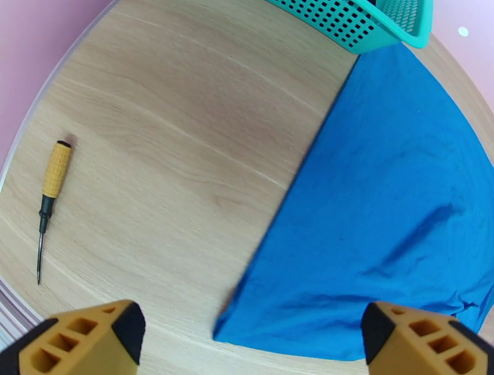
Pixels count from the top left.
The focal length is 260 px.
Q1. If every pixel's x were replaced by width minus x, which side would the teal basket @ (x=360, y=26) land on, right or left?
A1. left

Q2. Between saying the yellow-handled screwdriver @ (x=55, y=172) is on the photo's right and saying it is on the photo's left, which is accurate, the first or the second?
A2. the second

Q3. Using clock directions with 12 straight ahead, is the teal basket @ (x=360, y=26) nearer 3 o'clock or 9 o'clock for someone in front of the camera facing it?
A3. 9 o'clock

